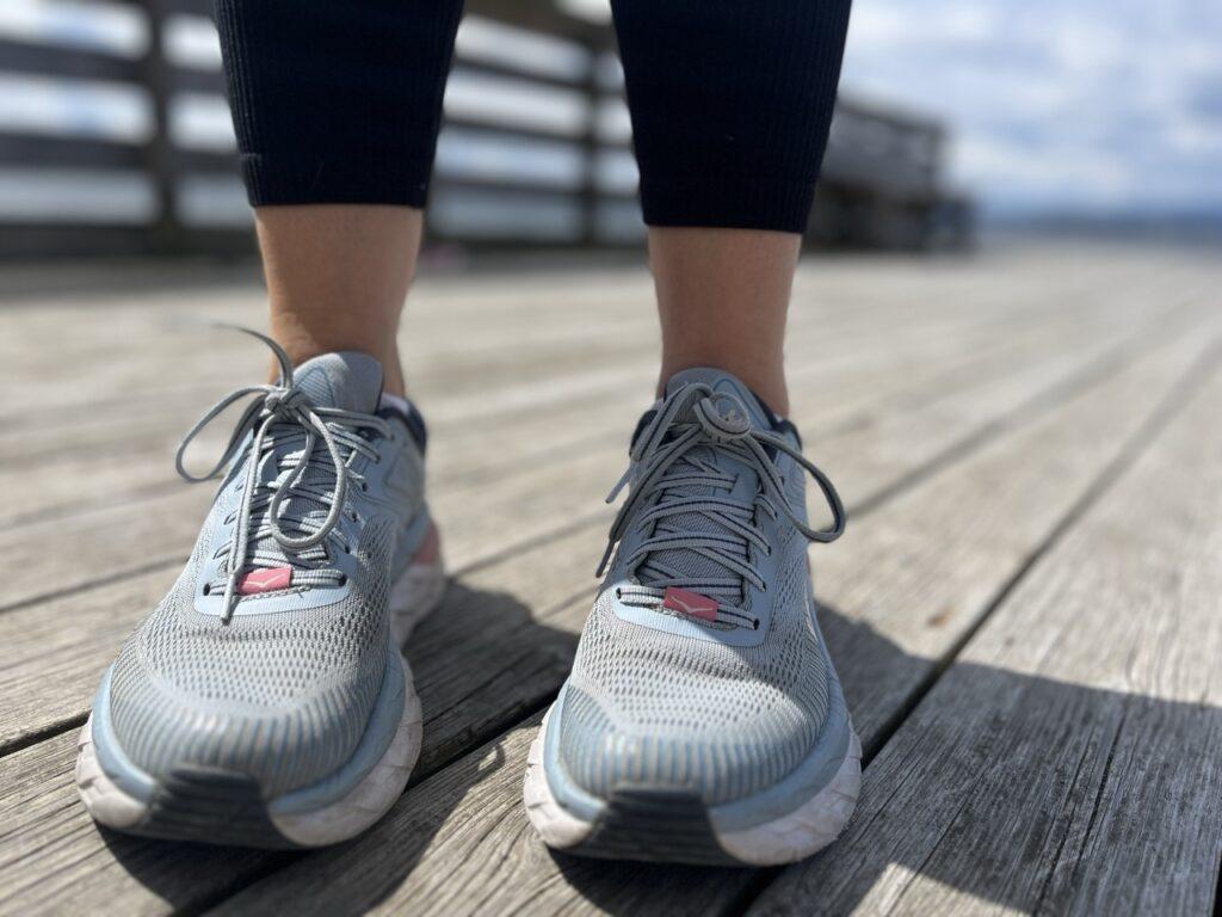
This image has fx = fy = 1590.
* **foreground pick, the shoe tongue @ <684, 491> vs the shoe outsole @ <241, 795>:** the shoe outsole
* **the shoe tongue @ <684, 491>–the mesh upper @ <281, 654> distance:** 17 centimetres
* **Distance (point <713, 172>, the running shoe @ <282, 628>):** 25 centimetres
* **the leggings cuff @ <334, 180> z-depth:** 66 centimetres
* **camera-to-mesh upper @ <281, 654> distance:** 56 centimetres
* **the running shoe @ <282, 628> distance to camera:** 58 centimetres
